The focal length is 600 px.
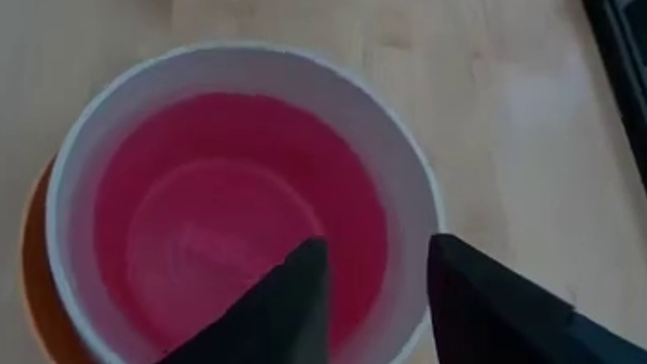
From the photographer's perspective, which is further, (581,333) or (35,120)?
(35,120)

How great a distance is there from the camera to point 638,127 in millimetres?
454

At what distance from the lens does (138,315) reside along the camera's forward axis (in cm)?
23.5

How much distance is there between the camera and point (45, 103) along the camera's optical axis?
0.327 m

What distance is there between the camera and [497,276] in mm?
89

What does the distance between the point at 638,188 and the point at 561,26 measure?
148mm

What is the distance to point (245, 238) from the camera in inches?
11.26

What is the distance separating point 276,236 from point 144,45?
0.158 m

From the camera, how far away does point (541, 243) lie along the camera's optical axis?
15.42 inches

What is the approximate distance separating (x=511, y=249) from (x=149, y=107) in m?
0.247

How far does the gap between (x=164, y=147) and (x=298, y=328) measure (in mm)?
205

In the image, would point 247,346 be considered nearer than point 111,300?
Yes

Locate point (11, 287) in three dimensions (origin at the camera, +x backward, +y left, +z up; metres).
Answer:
(-0.285, 0.148, -0.050)

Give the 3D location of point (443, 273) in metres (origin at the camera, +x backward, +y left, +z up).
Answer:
(-0.094, -0.019, -0.014)

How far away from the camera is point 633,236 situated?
1.377 feet

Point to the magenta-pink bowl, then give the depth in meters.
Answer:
(223,221), 0.285 meters

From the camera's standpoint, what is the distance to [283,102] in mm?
267

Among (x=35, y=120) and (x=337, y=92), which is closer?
(x=337, y=92)
